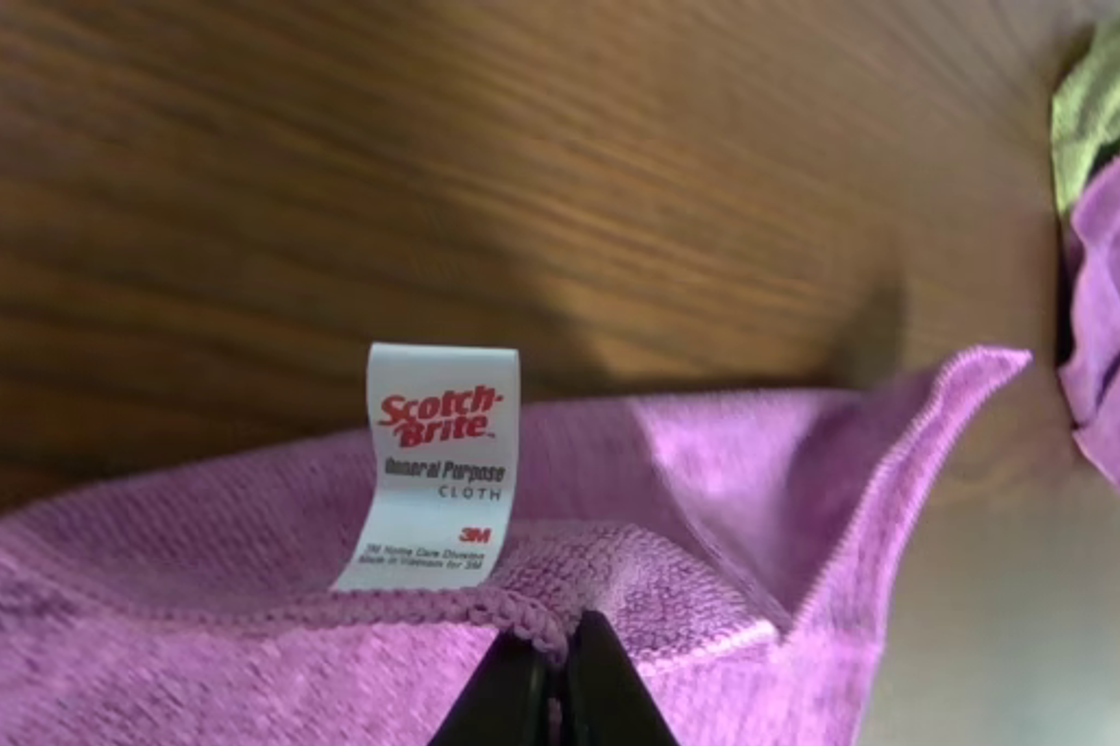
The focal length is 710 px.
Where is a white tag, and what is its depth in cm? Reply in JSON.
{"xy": [443, 389], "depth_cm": 16.4}
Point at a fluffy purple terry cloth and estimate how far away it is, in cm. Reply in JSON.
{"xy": [157, 655], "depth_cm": 13.1}
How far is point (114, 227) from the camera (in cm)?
12.6
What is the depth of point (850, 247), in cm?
27.8
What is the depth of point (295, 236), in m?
0.146
